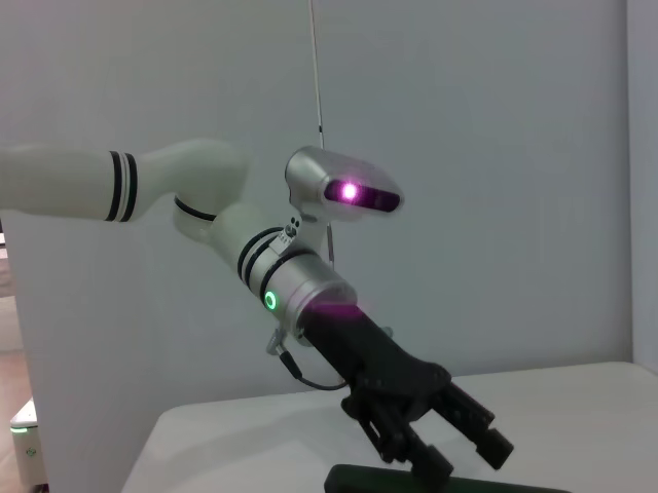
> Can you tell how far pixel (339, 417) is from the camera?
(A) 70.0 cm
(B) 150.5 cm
A
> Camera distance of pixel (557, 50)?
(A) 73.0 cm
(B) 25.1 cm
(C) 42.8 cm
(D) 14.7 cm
A
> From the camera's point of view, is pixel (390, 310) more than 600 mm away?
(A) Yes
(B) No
A
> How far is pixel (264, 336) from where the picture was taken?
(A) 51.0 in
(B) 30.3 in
B
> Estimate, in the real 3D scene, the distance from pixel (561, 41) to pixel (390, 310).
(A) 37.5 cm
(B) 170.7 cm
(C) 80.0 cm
A
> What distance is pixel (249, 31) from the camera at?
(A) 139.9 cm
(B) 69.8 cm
B
